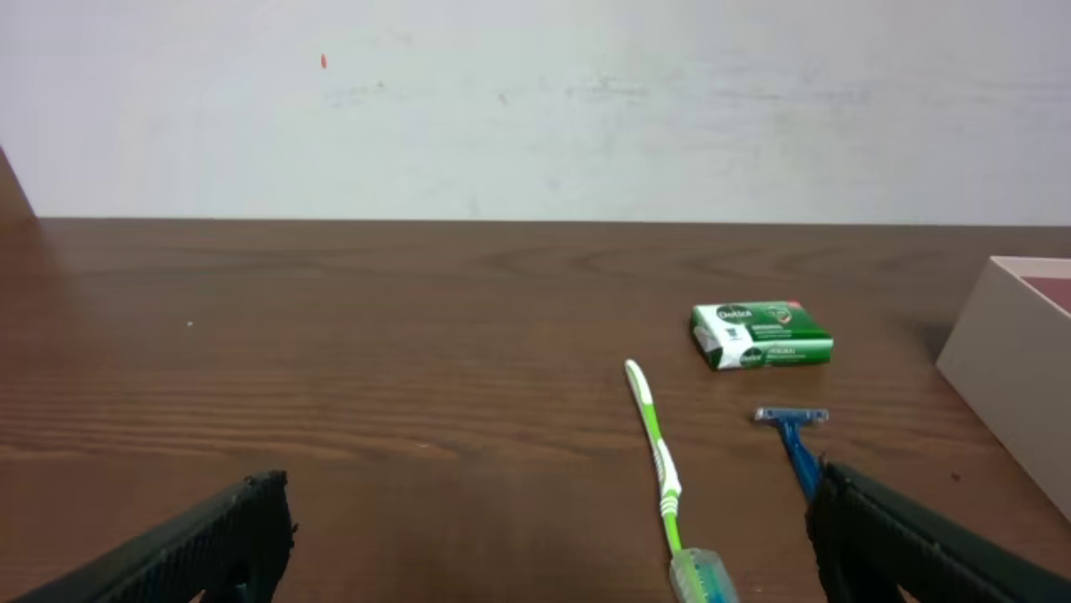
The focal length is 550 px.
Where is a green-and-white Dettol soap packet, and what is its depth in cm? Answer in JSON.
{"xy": [753, 334], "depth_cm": 38.4}
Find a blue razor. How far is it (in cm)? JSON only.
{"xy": [787, 419], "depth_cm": 33.8}
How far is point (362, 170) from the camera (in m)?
0.581
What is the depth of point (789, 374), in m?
0.390
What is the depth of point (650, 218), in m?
0.619
